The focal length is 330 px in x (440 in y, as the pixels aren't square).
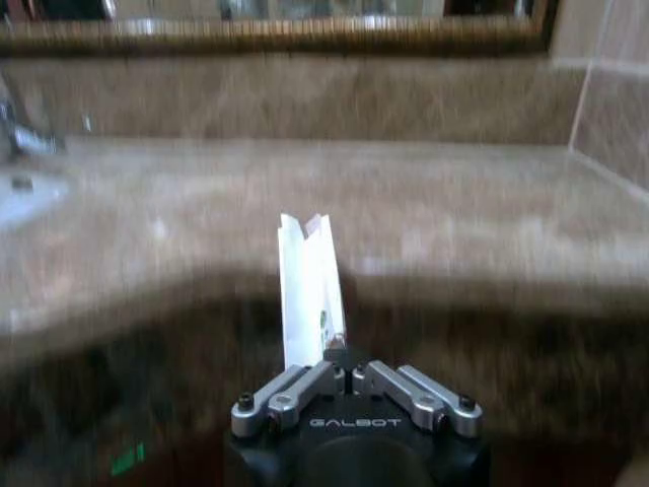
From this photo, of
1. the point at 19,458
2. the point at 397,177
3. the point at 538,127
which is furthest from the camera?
the point at 538,127

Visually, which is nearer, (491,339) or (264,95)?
(491,339)

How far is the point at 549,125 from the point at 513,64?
0.12 meters

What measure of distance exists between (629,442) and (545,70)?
1.576 feet

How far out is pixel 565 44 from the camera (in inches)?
23.99

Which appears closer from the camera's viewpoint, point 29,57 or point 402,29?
point 402,29

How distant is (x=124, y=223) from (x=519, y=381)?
1.806 ft

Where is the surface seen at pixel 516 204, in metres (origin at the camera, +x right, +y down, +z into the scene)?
(0.274, -0.049, 0.475)

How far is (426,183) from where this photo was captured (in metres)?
0.53

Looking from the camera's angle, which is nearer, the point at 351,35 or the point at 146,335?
the point at 146,335

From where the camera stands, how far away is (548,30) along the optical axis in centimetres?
58.8

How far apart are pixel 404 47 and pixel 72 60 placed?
689 millimetres

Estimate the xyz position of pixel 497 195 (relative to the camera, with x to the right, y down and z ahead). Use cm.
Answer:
(25.7, -6.2, 49.5)

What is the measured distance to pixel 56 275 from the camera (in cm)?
35.5

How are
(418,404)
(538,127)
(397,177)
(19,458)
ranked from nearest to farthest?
(418,404) < (19,458) < (397,177) < (538,127)

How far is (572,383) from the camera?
0.42m

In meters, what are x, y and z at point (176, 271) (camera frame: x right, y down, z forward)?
(-0.165, 0.018, 0.360)

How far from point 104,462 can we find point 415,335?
0.42 m

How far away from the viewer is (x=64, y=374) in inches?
13.37

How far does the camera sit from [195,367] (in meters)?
0.42

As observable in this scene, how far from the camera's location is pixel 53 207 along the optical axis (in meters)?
0.48

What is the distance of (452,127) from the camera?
658 millimetres

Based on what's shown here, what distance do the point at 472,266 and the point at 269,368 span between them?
0.900 feet
